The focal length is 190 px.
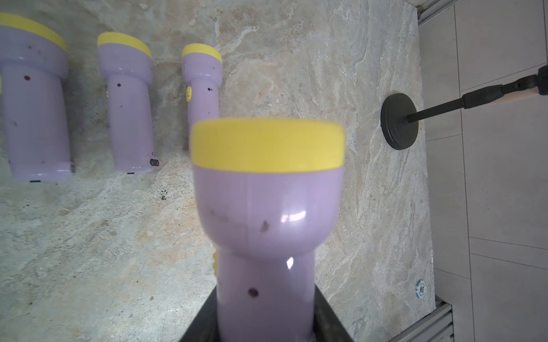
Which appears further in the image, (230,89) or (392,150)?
(392,150)

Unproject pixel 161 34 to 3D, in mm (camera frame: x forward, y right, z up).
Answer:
(228, -125, 163)

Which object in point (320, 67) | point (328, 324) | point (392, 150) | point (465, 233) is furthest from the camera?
point (465, 233)

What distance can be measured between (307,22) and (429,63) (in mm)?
413

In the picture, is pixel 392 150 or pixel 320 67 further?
pixel 392 150

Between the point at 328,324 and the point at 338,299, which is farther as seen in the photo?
the point at 338,299

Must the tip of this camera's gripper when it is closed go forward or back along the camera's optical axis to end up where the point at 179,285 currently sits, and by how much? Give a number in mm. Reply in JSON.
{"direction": "forward", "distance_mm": 135}

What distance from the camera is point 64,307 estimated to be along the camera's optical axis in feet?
0.612

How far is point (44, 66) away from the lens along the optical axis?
160 mm

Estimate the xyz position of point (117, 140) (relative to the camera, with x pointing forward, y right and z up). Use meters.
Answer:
(0.183, -0.142, 0.036)

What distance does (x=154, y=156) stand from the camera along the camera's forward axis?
22.3 centimetres

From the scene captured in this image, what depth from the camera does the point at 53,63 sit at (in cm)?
16.4

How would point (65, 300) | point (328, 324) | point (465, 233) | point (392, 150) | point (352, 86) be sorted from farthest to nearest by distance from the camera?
point (465, 233)
point (392, 150)
point (352, 86)
point (65, 300)
point (328, 324)

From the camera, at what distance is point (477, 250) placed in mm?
458

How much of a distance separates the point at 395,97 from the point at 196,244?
0.468 metres

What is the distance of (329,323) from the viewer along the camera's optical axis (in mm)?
69

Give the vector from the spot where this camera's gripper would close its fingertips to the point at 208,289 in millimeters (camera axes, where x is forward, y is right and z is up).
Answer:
(150, -73, -81)

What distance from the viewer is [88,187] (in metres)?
0.197

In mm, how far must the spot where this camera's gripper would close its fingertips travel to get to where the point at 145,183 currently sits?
190

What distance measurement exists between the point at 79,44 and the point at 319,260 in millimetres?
401

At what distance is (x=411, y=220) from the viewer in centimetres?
44.4

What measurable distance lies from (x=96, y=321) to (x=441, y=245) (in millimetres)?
724

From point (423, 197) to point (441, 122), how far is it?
19.4 centimetres

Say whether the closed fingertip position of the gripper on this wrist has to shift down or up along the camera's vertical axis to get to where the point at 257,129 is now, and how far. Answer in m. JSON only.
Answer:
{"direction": "up", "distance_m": 0.063}

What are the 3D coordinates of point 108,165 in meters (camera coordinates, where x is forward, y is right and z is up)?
(0.204, -0.167, 0.015)

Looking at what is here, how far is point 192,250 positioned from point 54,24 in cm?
25.8

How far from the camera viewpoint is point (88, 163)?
19.7 cm
